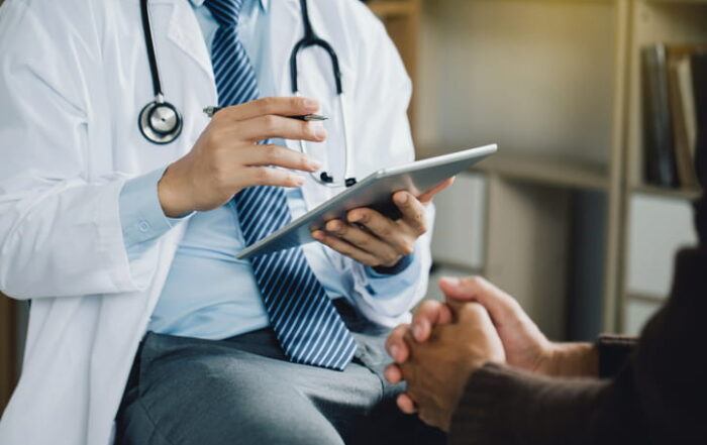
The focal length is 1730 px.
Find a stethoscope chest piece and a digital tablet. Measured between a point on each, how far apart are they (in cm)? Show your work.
Stethoscope chest piece: pixel (161, 122), depth ≈ 179.3 cm
Digital tablet: pixel (370, 197), depth ≈ 167.9 cm
Offset in the image plane ≈ 22.9 cm
Depth offset = 179.3 - 167.9 = 11.4 cm
Distance = sqrt(offset in the image plane^2 + depth offset^2) = sqrt(22.9^2 + 11.4^2) = 25.6 cm
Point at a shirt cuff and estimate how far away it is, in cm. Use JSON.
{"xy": [142, 210], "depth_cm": 171.0}
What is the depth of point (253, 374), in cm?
169.7
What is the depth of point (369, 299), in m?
1.89
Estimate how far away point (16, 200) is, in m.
1.74
